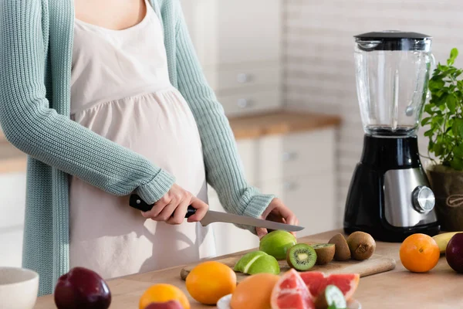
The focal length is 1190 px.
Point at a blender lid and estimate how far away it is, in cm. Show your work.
Pixel: (393, 41)
Edge pixels: (355, 39), (430, 42)
Size in pixels = √((430 − 355)² + (42 − 39)²) = 75 px
True size ≈ 13.9 cm
Distance = focal length × true size ÷ size in pixels = 1190 × 13.9 ÷ 75 = 220.5 cm
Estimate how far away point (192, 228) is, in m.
2.19
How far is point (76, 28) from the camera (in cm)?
207.4
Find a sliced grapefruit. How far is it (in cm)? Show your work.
Pixel: (333, 279)
Edge pixels: (302, 280), (358, 284)
Size in pixels = √((358 − 302)² + (284 − 280)²) = 56 px
True size ≈ 7.9 cm
Distance = focal length × true size ÷ size in pixels = 1190 × 7.9 ÷ 56 = 167.9 cm
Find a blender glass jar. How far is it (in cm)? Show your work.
Pixel: (392, 80)
Edge pixels: (389, 135), (395, 31)
Size in pixels = √((395 − 389)² + (135 − 31)²) = 104 px
True size ≈ 20.6 cm
Distance = focal length × true size ÷ size in pixels = 1190 × 20.6 ÷ 104 = 235.7 cm
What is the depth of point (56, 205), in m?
2.08
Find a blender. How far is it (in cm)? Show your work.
Pixel: (391, 137)
Edge pixels: (390, 241), (393, 31)
Size in pixels = √((393 − 390)² + (241 − 31)²) = 210 px
True size ≈ 38.8 cm
Distance = focal length × true size ÷ size in pixels = 1190 × 38.8 ÷ 210 = 219.9 cm
